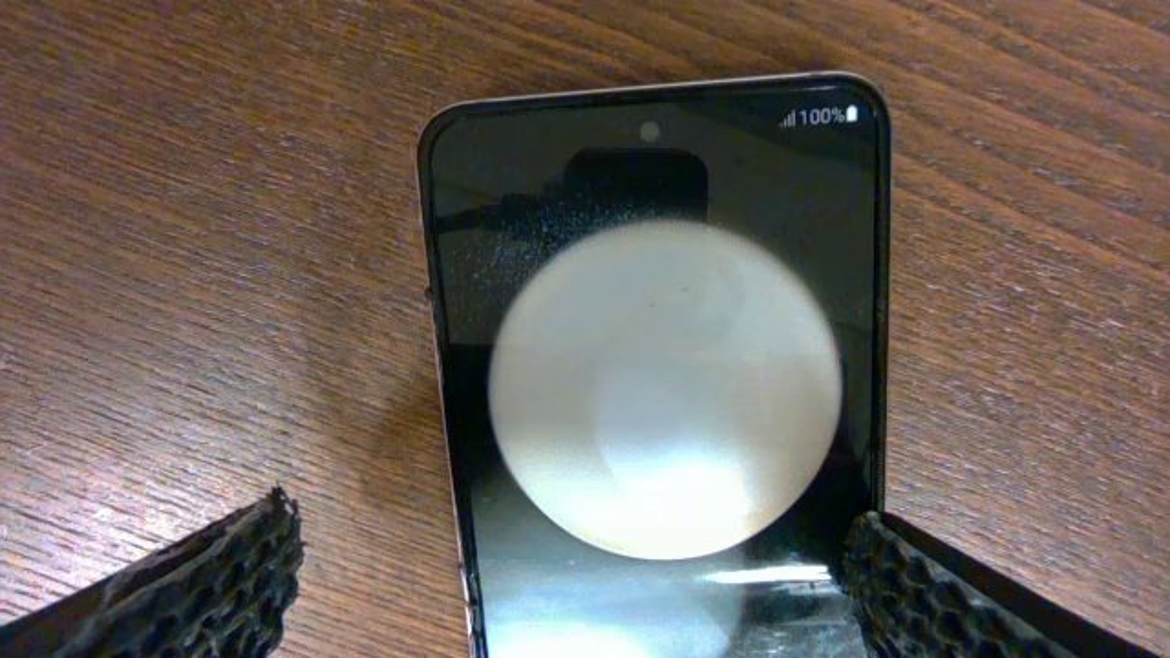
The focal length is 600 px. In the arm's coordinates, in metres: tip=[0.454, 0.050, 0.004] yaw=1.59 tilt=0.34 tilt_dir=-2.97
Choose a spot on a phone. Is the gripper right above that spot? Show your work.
Phone: at (655, 218)
Spot straight below the gripper: (581, 525)
Offset right in the picture ≈ 0.011 m
Offset up in the picture ≈ 0.052 m
Picture right, in the arm's axes = (cos(yaw), sin(yaw)) = (cos(1.59), sin(1.59)) = (-0.019, 1.000)
Picture up, in the arm's axes = (-sin(yaw), cos(yaw)) = (-1.000, -0.019)
Move = offset right · picture right + offset up · picture up = 0.011 · (-0.019, 1.000) + 0.052 · (-1.000, -0.019) = (-0.052, 0.010) m
Target = tip + move = (0.454, 0.050) + (-0.052, 0.010) = (0.402, 0.060) m
Distance to move = √((-0.052)² + 0.010²) = 0.053 m
Lined up (within 0.02 m)? 0.053 ≥ 0.02, so no
